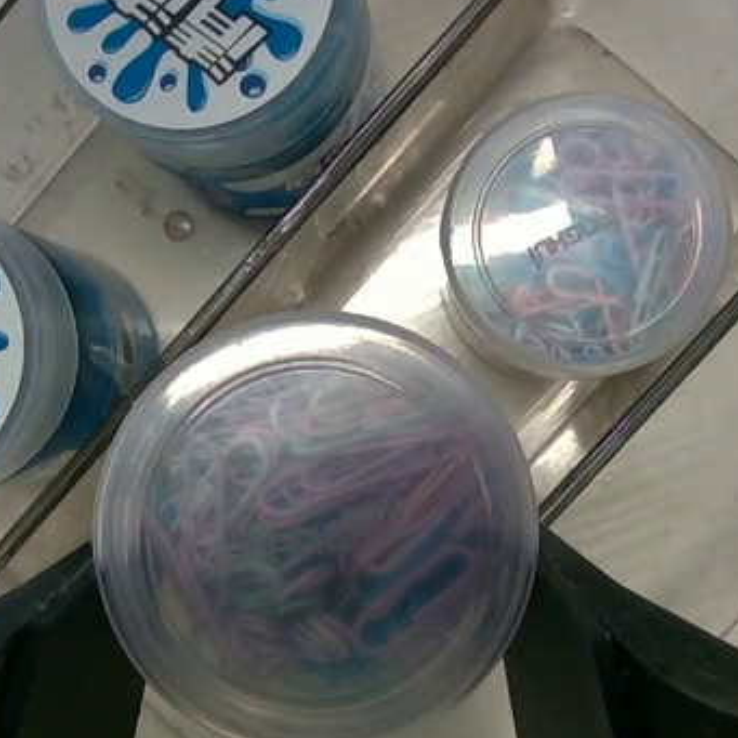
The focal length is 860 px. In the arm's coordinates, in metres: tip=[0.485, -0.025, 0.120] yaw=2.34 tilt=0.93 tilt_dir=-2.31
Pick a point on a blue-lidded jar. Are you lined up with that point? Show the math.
Blue-lidded jar: at (206, 20)
Going straight down, the gripper lands at: (326, 532)
Error right in the image ≈ -0.024 m
Error up in the image ≈ 0.098 m
Image right, in the arm's axes = (cos(yaw), sin(yaw)) = (cos(2.34), sin(2.34)) = (-0.696, 0.718)
Image up, in the arm's axes = (-sin(yaw), cos(yaw)) = (-0.718, -0.696)
Move = error right × image right + error up × image up = -0.024 × (-0.696, 0.718) + 0.098 × (-0.718, -0.696) = (-0.054, -0.085) m
New position = tip + move = (0.485, -0.025) + (-0.054, -0.085) = (0.431, -0.110) m
Distance to move = √((-0.054)² + (-0.085)²) = 0.101 m
Lined up (within 0.02 m)? 0.101 ≥ 0.02, so no
